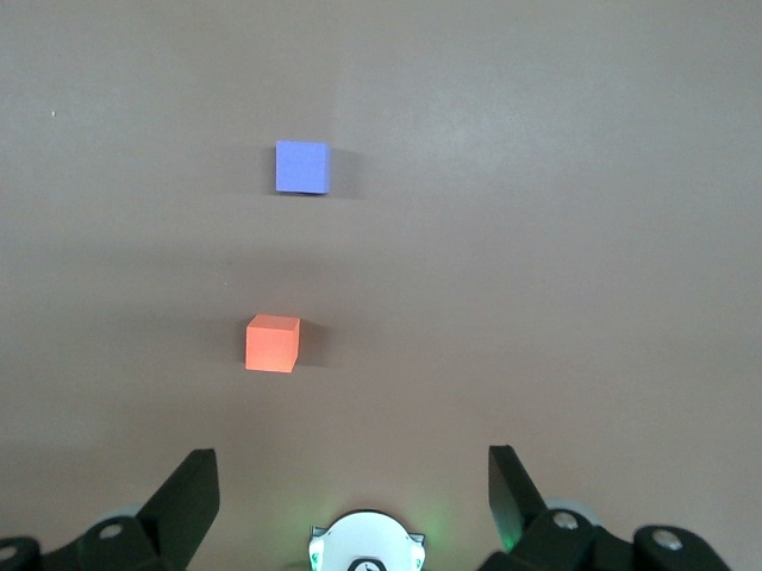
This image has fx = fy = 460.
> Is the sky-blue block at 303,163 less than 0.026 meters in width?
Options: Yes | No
No
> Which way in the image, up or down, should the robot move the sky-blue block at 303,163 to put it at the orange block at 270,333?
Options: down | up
down
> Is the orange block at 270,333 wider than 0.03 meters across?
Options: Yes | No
Yes
